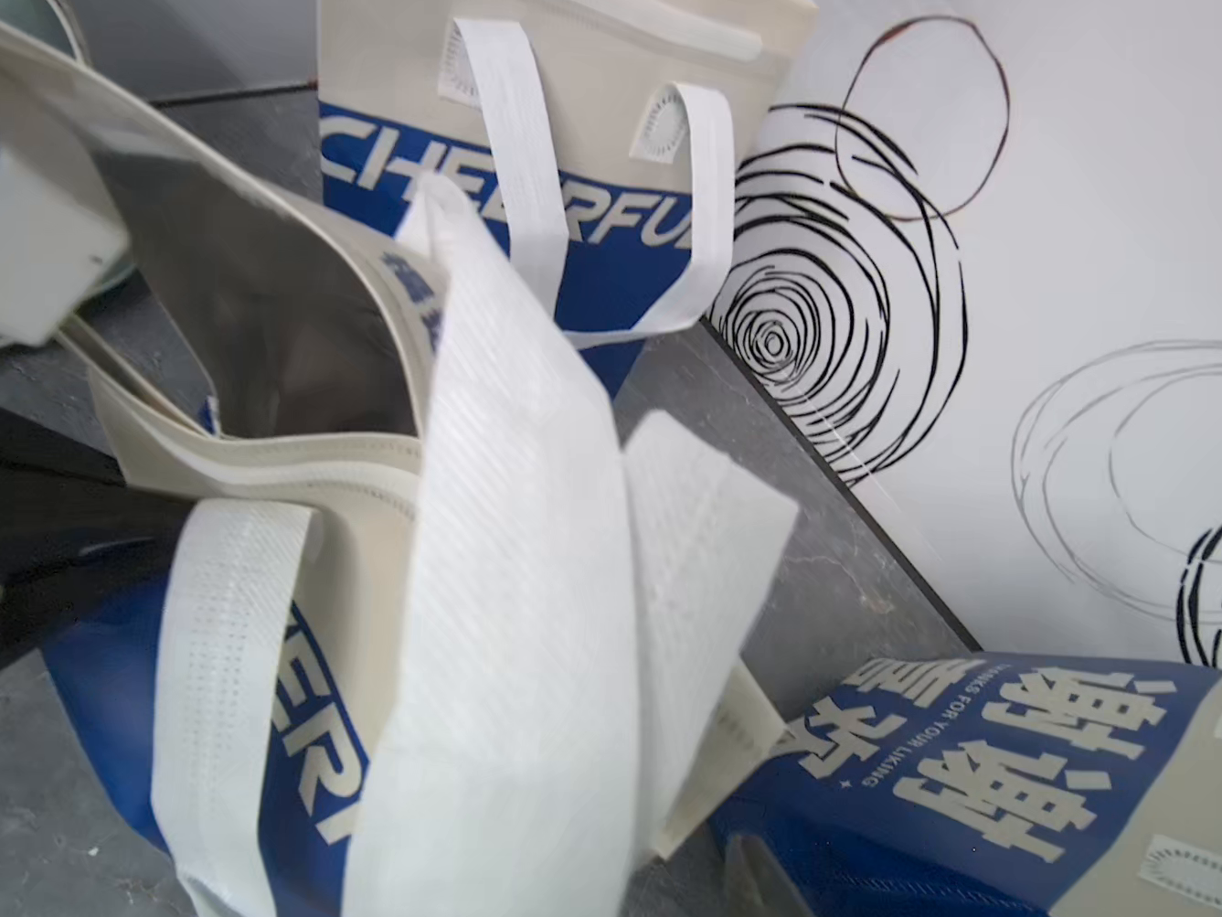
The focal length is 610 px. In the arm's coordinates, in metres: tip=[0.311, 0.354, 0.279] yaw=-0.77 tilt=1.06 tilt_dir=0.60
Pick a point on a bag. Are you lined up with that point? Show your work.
Bag: pixel (485, 79)
Where the gripper would land if it went straight down: (614, 867)
Gap right in the image ≈ -0.046 m
Gap up in the image ≈ 0.237 m
Image right, in the arm's axes = (cos(yaw), sin(yaw)) = (cos(-0.77), sin(-0.77)) = (0.718, -0.696)
Image up, in the arm's axes = (-sin(yaw), cos(yaw)) = (0.696, 0.718)
Move = gap right × image right + gap up × image up = -0.046 × (0.718, -0.696) + 0.237 × (0.696, 0.718) = (0.132, 0.202) m
New position = tip + move = (0.311, 0.354) + (0.132, 0.202) = (0.443, 0.556) m
Length of the move = √(0.132² + 0.202²) = 0.241 m
Lined up (within 0.02 m)? 0.241 ≥ 0.02, so no
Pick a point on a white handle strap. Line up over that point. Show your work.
White handle strap: pixel (1186, 875)
Where the gripper would land if it went straight down: (614, 867)
Gap right in the image ≈ 0.226 m
Gap up in the image ≈ 0.009 m
Image right, in the arm's axes = (cos(yaw), sin(yaw)) = (cos(-0.77), sin(-0.77)) = (0.718, -0.696)
Image up, in the arm's axes = (-sin(yaw), cos(yaw)) = (0.696, 0.718)
Move = gap right × image right + gap up × image up = 0.226 × (0.718, -0.696) + 0.009 × (0.696, 0.718) = (0.169, -0.151) m
New position = tip + move = (0.311, 0.354) + (0.169, -0.151) = (0.480, 0.203) m
Length of the move = √(0.169² + (-0.151)²) = 0.227 m
Lined up before moving (within 0.02 m)? 0.227 ≥ 0.02, so no
